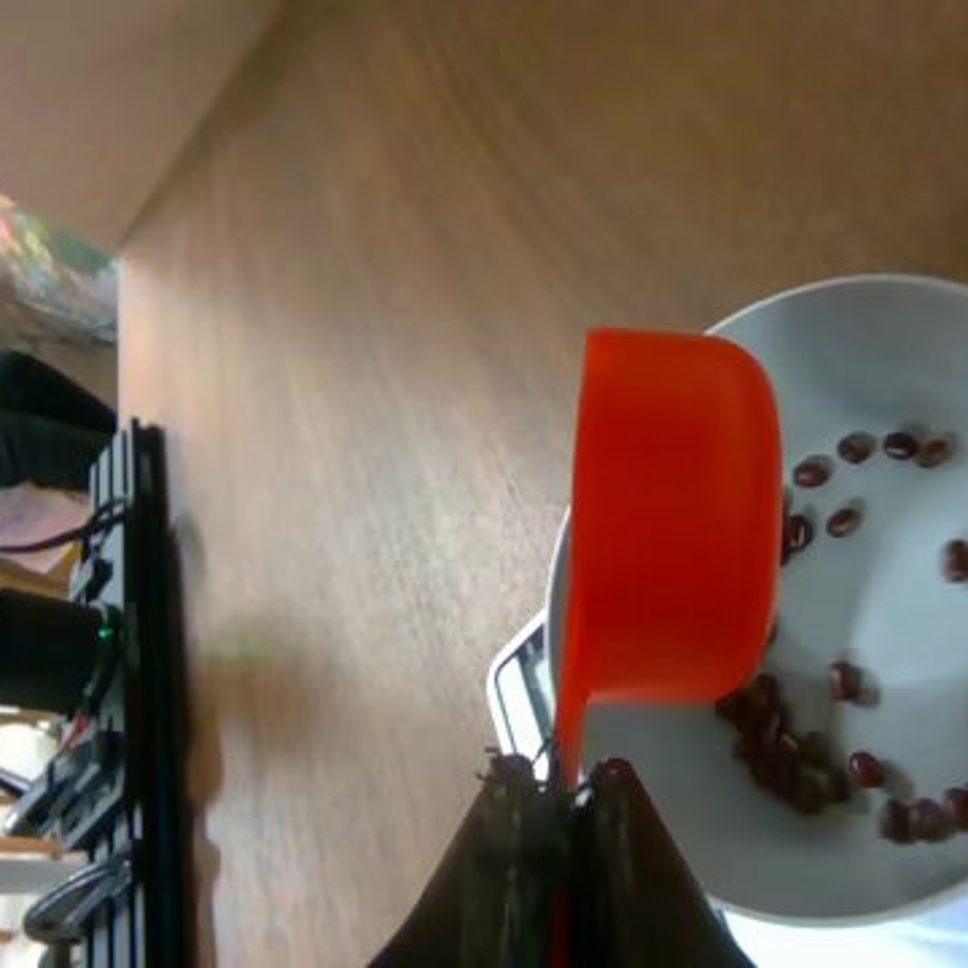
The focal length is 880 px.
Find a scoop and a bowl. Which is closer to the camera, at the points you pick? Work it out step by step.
Scoop: at (678, 453), depth ≈ 10.3 cm
Bowl: at (888, 350), depth ≈ 18.3 cm
Depths: 10.3 < 18.3
Closer: scoop
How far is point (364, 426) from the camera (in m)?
0.448
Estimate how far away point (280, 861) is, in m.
0.374
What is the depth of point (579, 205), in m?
0.389
